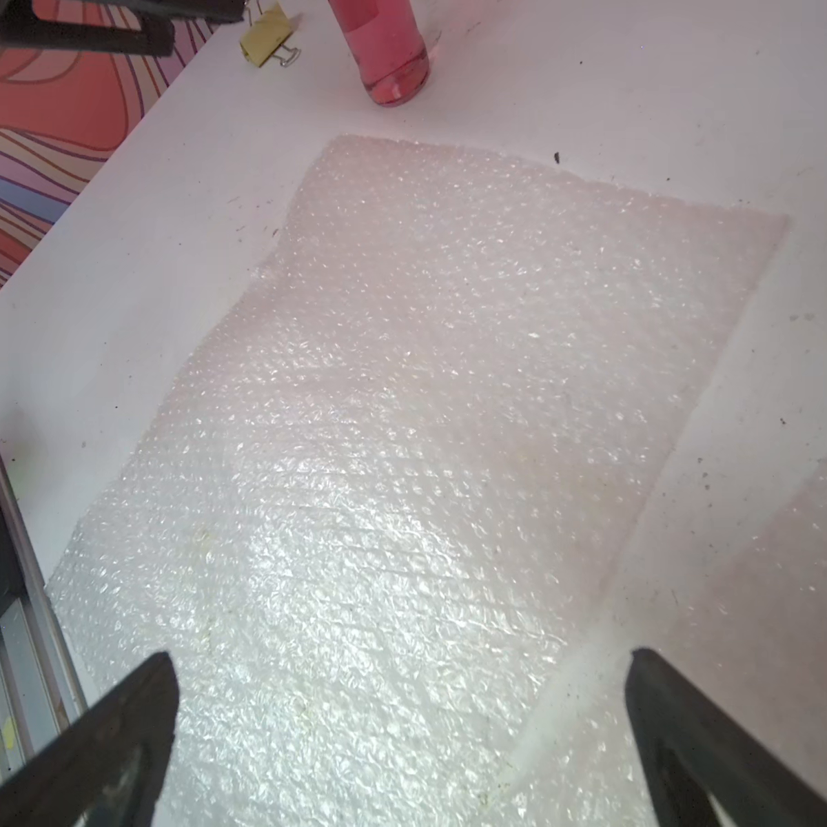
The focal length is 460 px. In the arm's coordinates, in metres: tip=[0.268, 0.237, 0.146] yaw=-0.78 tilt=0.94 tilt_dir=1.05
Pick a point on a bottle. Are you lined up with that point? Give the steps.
Bottle: at (374, 38)
Where the gripper would land if lowered straight down: (510, 659)
Gap right in the picture ≈ -0.057 m
Gap up in the picture ≈ 0.370 m
Picture right, in the arm's axes = (cos(yaw), sin(yaw)) = (cos(-0.78), sin(-0.78)) = (0.711, -0.703)
Picture up, in the arm's axes = (-sin(yaw), cos(yaw)) = (0.703, 0.711)
Move = gap right × picture right + gap up × picture up = -0.057 × (0.711, -0.703) + 0.370 × (0.703, 0.711) = (0.220, 0.303) m
New position = tip + move = (0.268, 0.237) + (0.220, 0.303) = (0.488, 0.540) m
Length of the move = √(0.220² + 0.303²) = 0.374 m
Lined up (within 0.02 m)? 0.374 ≥ 0.02, so no
